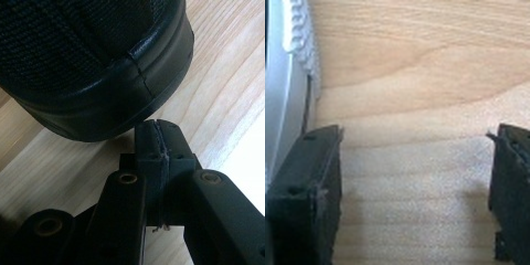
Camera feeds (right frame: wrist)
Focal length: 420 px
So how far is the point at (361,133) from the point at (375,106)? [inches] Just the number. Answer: 0.4
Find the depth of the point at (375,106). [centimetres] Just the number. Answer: 13.1
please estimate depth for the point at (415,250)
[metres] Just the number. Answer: 0.108
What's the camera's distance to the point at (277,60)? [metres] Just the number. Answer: 0.101
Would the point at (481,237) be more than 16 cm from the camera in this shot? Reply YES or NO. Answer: NO
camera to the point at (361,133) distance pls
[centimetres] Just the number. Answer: 12.6
